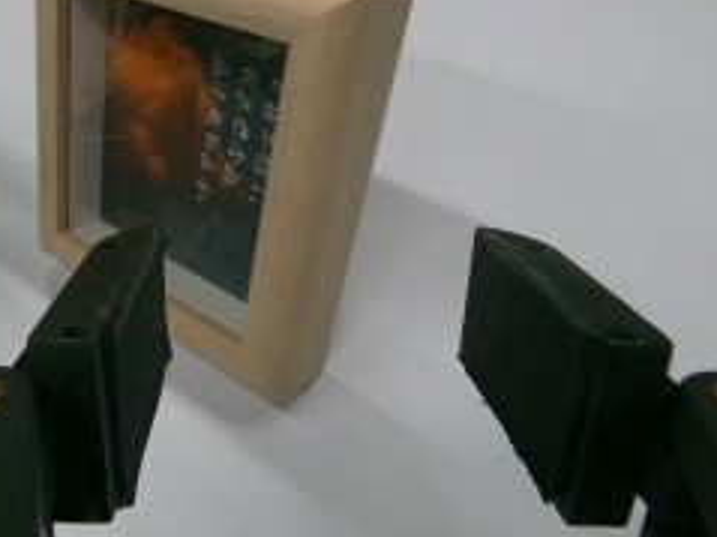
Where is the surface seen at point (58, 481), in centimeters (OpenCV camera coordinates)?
(-3.5, 2.5, 7.2)

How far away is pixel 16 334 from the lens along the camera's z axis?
0.740 feet

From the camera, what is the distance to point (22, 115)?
0.311m

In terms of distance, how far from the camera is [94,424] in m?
0.071

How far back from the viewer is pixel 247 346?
0.191 m

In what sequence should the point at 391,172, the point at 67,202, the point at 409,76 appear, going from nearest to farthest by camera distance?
the point at 67,202, the point at 391,172, the point at 409,76

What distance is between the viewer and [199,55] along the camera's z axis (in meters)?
0.187

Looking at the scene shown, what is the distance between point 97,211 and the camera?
22.7 centimetres

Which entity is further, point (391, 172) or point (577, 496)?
point (391, 172)

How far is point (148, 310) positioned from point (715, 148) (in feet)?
0.903

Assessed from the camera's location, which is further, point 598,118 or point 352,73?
point 598,118

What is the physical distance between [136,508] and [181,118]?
0.120m

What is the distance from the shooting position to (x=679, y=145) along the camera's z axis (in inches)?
11.57

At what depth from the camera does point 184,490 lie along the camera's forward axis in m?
0.191

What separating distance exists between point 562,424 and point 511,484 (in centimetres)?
12.3

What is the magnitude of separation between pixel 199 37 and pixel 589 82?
0.208 m

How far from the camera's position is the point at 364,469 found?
198 millimetres

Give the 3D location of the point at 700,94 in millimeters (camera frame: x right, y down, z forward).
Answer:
(152, -79, 317)

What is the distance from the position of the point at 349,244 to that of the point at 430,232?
0.241 ft

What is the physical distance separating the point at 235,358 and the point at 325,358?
33 mm

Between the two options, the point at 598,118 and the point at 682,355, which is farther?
the point at 598,118

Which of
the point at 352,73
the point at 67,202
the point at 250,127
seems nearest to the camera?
the point at 352,73

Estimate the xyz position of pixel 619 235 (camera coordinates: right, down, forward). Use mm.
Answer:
(96, -13, 260)
